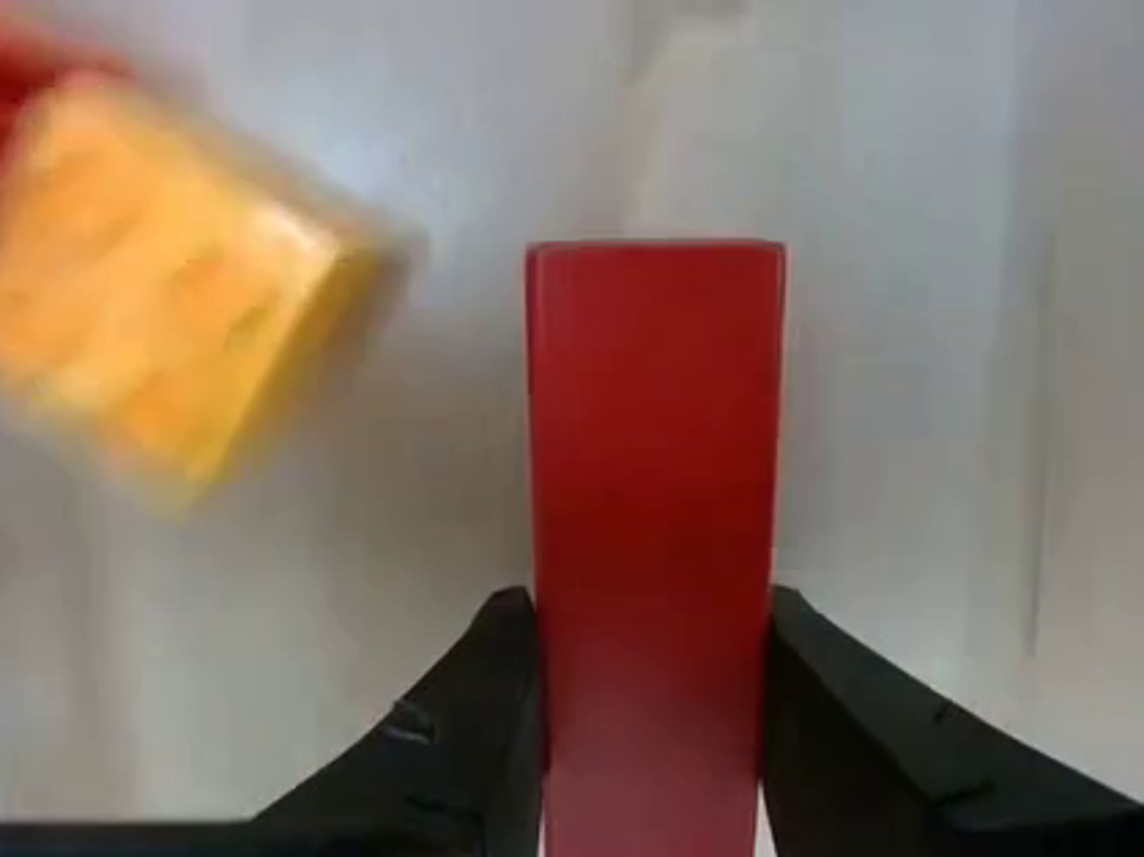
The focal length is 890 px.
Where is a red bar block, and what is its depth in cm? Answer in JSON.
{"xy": [650, 313], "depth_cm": 8.4}
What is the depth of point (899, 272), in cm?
11.1
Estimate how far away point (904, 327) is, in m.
0.11
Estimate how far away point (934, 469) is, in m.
0.12
